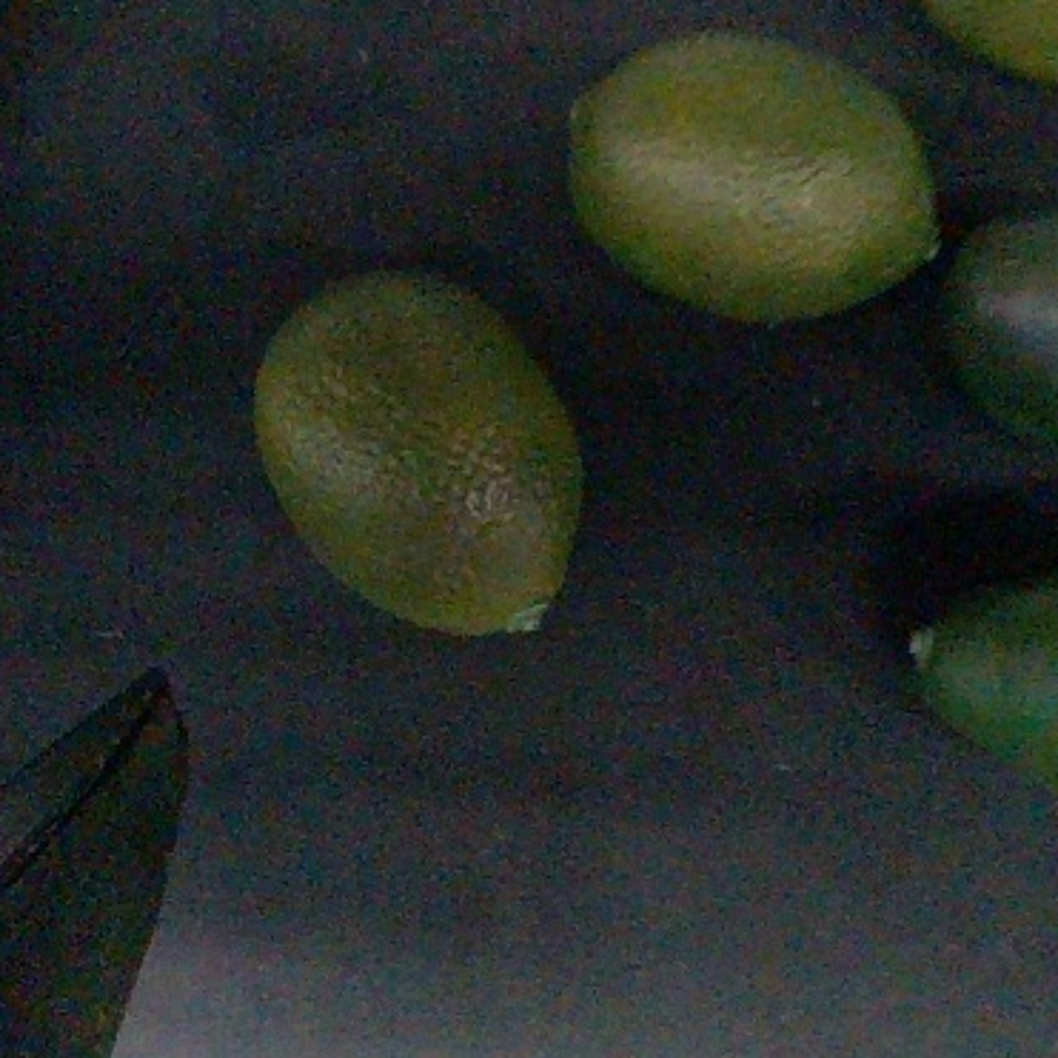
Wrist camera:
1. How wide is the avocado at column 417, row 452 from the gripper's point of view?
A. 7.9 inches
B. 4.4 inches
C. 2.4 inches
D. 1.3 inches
C. 2.4 inches
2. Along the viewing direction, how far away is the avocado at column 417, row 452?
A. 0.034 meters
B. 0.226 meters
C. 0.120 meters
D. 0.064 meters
B. 0.226 meters
